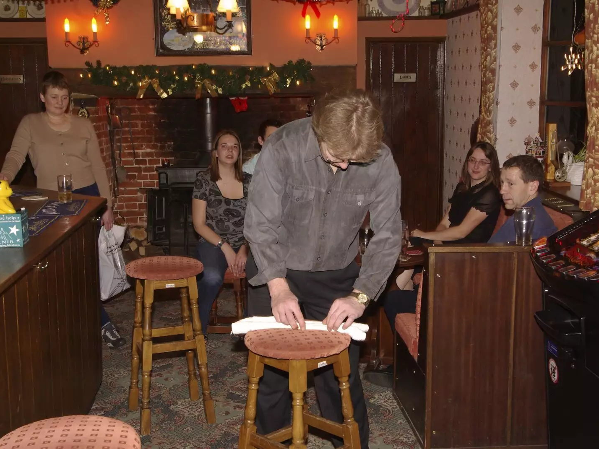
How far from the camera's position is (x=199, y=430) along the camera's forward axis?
2.96 metres

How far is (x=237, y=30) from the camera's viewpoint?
18.3ft

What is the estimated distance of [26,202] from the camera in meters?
3.21

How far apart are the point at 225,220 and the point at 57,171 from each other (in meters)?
1.02

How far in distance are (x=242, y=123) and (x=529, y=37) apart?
9.69ft

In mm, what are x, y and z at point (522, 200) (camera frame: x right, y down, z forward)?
(1011, -110, 2990)

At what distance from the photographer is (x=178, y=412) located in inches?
123

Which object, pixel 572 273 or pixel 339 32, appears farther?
pixel 339 32

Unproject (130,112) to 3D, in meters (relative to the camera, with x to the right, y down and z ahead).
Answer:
(-1.62, -1.07, 6.31)

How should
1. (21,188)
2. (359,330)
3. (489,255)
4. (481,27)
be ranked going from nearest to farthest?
1. (359,330)
2. (489,255)
3. (21,188)
4. (481,27)

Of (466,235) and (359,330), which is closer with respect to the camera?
(359,330)

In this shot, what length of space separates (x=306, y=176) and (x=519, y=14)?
2830 mm

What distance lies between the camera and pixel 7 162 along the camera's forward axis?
366cm

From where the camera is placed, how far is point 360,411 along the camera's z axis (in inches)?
93.8

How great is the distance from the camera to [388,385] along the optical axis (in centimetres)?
338

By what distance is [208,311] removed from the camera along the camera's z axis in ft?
12.3

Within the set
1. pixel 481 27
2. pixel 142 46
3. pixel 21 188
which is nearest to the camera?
pixel 21 188

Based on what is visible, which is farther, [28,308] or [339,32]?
[339,32]

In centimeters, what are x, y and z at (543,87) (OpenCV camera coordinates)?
(161, -91, 436)

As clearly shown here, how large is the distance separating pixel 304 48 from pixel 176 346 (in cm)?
343

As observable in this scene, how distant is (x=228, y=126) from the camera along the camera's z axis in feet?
21.2

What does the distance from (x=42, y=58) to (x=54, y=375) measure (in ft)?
15.6

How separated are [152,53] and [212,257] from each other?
8.43 ft
